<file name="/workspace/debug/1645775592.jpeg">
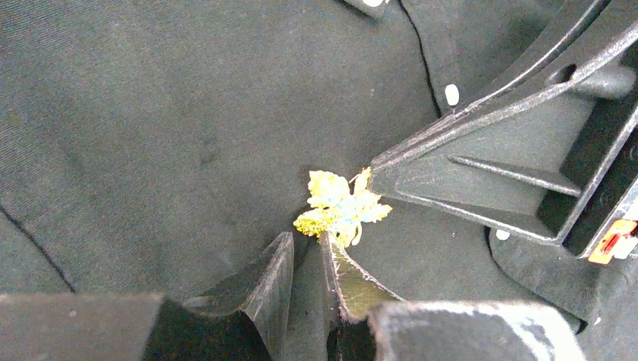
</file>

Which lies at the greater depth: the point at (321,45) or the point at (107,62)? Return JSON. {"answer": "point at (321,45)"}
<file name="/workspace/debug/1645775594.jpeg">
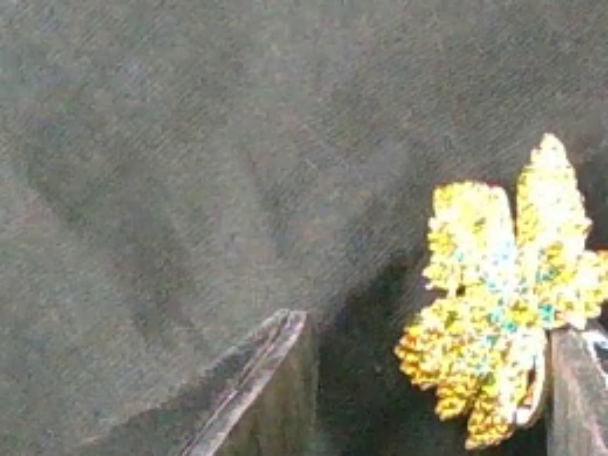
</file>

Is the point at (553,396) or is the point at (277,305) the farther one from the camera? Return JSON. {"answer": "point at (277,305)"}
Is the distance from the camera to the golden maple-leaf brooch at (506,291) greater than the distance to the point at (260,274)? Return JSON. {"answer": false}
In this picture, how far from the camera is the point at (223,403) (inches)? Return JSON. {"answer_in": 4.3}
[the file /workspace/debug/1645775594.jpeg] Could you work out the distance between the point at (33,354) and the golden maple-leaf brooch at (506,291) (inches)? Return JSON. {"answer_in": 3.0}
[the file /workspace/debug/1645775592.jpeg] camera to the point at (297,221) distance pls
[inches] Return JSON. {"answer_in": 5.6}
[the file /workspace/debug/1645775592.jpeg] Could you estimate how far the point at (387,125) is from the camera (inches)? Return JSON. {"answer_in": 6.3}
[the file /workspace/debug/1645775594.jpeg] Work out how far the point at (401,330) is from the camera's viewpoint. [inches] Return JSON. {"answer_in": 5.9}
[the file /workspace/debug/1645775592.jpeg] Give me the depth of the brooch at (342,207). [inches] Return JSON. {"answer_in": 5.8}
